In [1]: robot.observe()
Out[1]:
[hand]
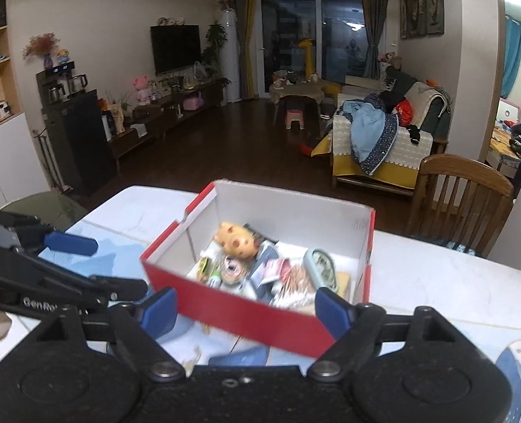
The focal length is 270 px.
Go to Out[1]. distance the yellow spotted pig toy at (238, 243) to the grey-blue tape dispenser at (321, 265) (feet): 0.4
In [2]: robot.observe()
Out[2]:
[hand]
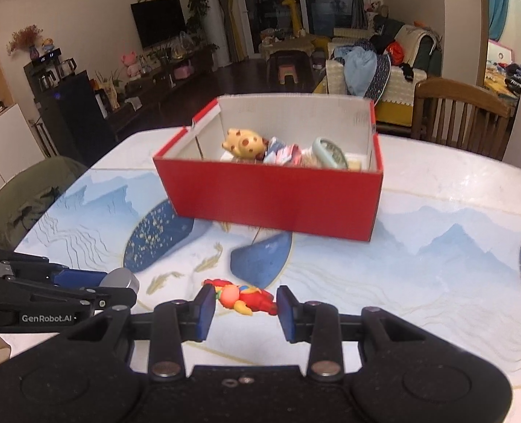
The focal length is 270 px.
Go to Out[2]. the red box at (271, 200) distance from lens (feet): 1.1
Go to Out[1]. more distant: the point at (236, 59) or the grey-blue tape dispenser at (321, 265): point at (236, 59)
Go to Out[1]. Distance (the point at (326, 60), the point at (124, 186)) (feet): 12.5
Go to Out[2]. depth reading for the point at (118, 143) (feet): 8.0
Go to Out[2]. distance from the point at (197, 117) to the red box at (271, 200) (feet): 0.7
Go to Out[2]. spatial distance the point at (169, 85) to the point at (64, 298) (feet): 12.0
